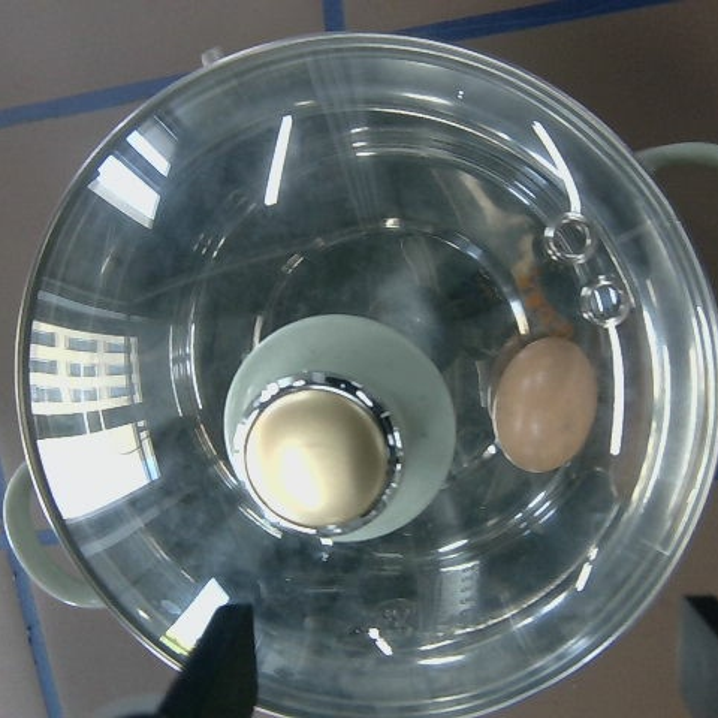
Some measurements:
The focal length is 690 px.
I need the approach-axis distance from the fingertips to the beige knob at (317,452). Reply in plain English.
The approach-axis offset between the TCP and the beige knob at (317,452) is 0.016 meters.
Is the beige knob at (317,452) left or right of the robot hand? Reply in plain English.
Measured against the claw, the beige knob at (317,452) lies left.
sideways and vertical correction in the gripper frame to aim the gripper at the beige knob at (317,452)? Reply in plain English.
To line the gripper up with the beige knob at (317,452) in its own frame, it should move 0.035 meters left and 0.034 meters up.
